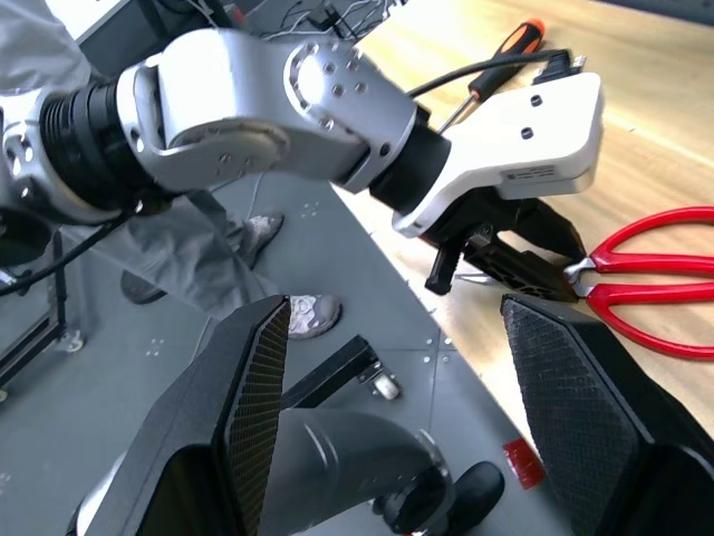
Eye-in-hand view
**Question:** Please tell me the depth of pixel (x=391, y=121) as seen from the camera. Give it in inches. Digits only.
**Answer:** 8.3

**Question:** At what distance from the camera does pixel (x=500, y=26) appear in inches? Digits only.
**Answer:** 19.4

**Question:** How far off is pixel (x=248, y=38) from whoever took this picture in inches? Digits only.
**Answer:** 7.5

**Question:** Check whether pixel (x=329, y=373) lies at a greater depth than pixel (x=647, y=137). (Y/N)
**Answer:** Y

**Question:** Need depth of pixel (x=621, y=144) from the camera. Give it in inches. Digits only.
**Answer:** 13.1

**Question:** Depth to pixel (x=687, y=168), please. Give it in inches. Digits only.
**Answer:** 11.7

